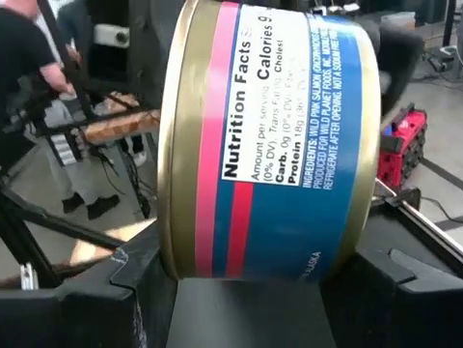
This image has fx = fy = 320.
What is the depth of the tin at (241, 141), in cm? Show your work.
Real span ≈ 4.8 cm
Edges: (160, 137), (377, 150)
Span in the image = √((377 − 160)² + (150 − 137)²) = 217 px
Depth = focal length × real span ÷ span in the image = 320 × 4.8 ÷ 217 = 7.1 cm
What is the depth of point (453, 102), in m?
3.01
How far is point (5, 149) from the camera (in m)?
3.32
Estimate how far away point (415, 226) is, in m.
0.61
